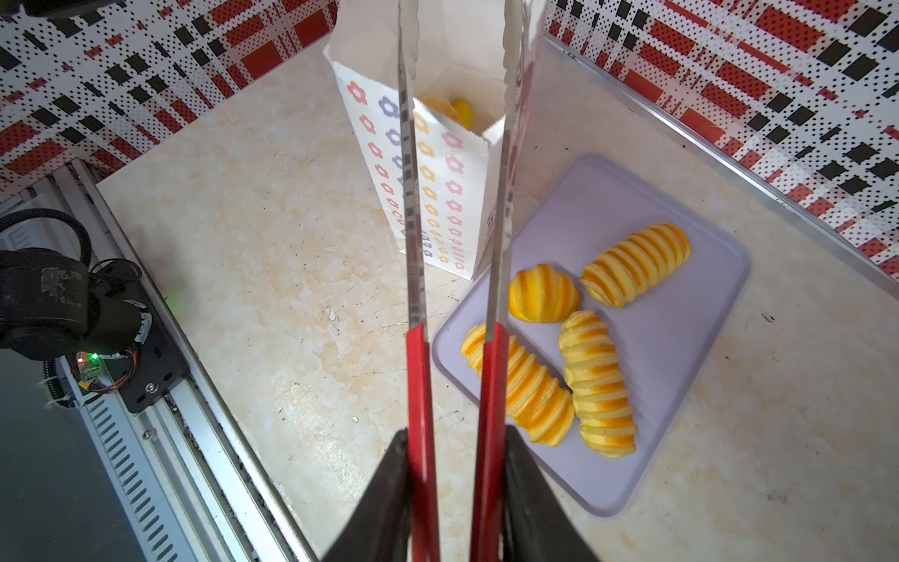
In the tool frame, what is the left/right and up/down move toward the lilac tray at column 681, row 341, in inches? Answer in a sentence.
It's 11.1in to the right and 6.2in down in the gripper's frame.

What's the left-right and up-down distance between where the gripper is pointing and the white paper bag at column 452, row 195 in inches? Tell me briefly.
Just 0.0in to the right and 1.0in up.

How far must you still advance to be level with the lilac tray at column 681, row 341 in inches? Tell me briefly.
9.8in along the approach axis.

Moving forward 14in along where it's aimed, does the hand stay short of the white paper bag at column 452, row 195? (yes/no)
no

